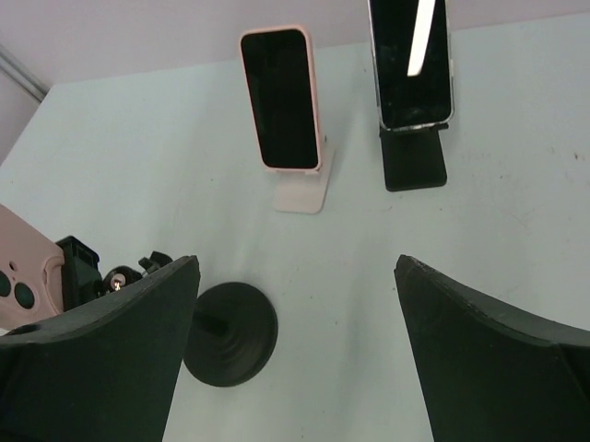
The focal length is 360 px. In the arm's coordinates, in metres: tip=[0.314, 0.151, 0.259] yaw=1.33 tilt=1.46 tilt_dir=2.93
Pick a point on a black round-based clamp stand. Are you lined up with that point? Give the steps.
Black round-based clamp stand: at (230, 333)
Spot straight below the gripper: (373, 370)
Error right in the image ≈ -0.142 m
Error up in the image ≈ 0.040 m
Image right, in the arm's axes = (cos(yaw), sin(yaw)) = (cos(1.33), sin(1.33)) = (0.238, 0.971)
Image up, in the arm's axes = (-sin(yaw), cos(yaw)) = (-0.971, 0.238)
Move = error right × image right + error up × image up = -0.142 × (0.238, 0.971) + 0.040 × (-0.971, 0.238) = (-0.073, -0.128) m
New position = tip + move = (0.314, 0.151) + (-0.073, -0.128) = (0.241, 0.023) m
Length of the move = √((-0.073)² + (-0.128)²) = 0.147 m
Lined up (within 0.02 m)? 0.147 ≥ 0.02, so no
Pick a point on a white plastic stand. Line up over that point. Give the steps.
White plastic stand: at (304, 193)
Spot straight below the gripper: (373, 370)
Error right in the image ≈ -0.060 m
Error up in the image ≈ 0.211 m
Image right, in the arm's axes = (cos(yaw), sin(yaw)) = (cos(1.33), sin(1.33)) = (0.238, 0.971)
Image up, in the arm's axes = (-sin(yaw), cos(yaw)) = (-0.971, 0.238)
Move = error right × image right + error up × image up = -0.060 × (0.238, 0.971) + 0.211 × (-0.971, 0.238) = (-0.219, -0.008) m
New position = tip + move = (0.314, 0.151) + (-0.219, -0.008) = (0.095, 0.143) m
Length of the move = √((-0.219)² + (-0.008)²) = 0.219 m
Lined up before the move (within 0.02 m)? 0.219 ≥ 0.02, so no
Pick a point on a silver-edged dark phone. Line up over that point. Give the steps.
Silver-edged dark phone: at (413, 64)
Spot straight below the gripper: (373, 370)
Error right in the image ≈ 0.087 m
Error up in the image ≈ 0.261 m
Image right, in the arm's axes = (cos(yaw), sin(yaw)) = (cos(1.33), sin(1.33)) = (0.238, 0.971)
Image up, in the arm's axes = (-sin(yaw), cos(yaw)) = (-0.971, 0.238)
Move = error right × image right + error up × image up = 0.087 × (0.238, 0.971) + 0.261 × (-0.971, 0.238) = (-0.233, 0.147) m
New position = tip + move = (0.314, 0.151) + (-0.233, 0.147) = (0.081, 0.298) m
Length of the move = √((-0.233)² + 0.147²) = 0.275 m
Lined up before the move (within 0.02 m)? 0.275 ≥ 0.02, so no
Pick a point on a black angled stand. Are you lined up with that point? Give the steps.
Black angled stand: at (415, 164)
Spot straight below the gripper: (373, 370)
Error right in the image ≈ 0.078 m
Error up in the image ≈ 0.226 m
Image right, in the arm's axes = (cos(yaw), sin(yaw)) = (cos(1.33), sin(1.33)) = (0.238, 0.971)
Image up, in the arm's axes = (-sin(yaw), cos(yaw)) = (-0.971, 0.238)
Move = error right × image right + error up × image up = 0.078 × (0.238, 0.971) + 0.226 × (-0.971, 0.238) = (-0.201, 0.130) m
New position = tip + move = (0.314, 0.151) + (-0.201, 0.130) = (0.113, 0.281) m
Length of the move = √((-0.201)² + 0.130²) = 0.239 m
Lined up (within 0.02 m)? 0.239 ≥ 0.02, so no
